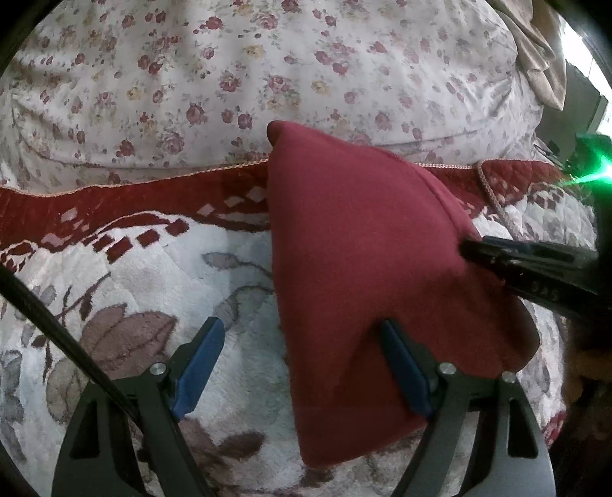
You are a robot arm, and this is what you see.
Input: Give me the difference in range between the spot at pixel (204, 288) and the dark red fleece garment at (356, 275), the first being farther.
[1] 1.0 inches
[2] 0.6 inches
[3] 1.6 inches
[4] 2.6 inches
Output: 3
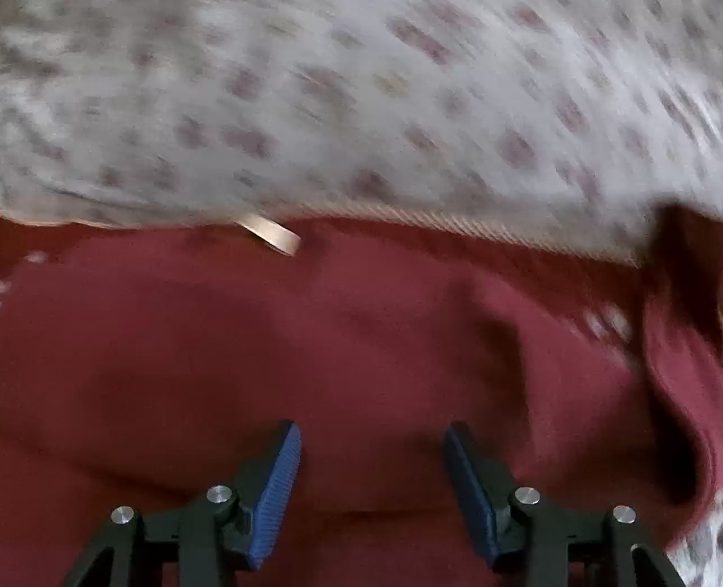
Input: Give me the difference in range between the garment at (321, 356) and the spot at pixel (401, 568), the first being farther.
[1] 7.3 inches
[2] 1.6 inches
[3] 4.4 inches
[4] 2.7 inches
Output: 4
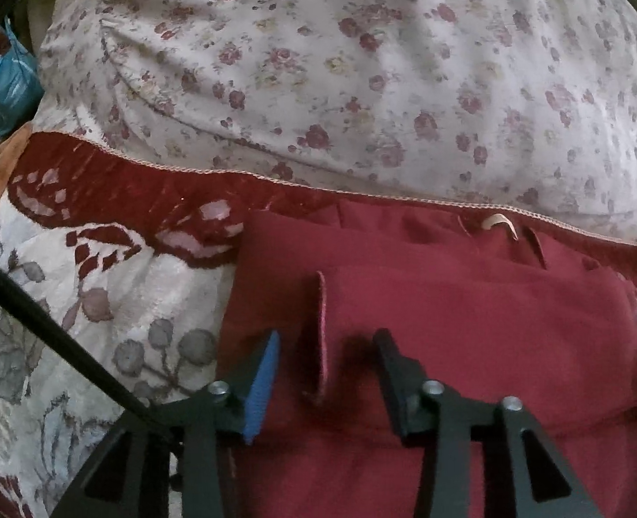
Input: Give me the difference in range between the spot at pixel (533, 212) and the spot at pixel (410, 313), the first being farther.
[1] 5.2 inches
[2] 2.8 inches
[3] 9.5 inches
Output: 1
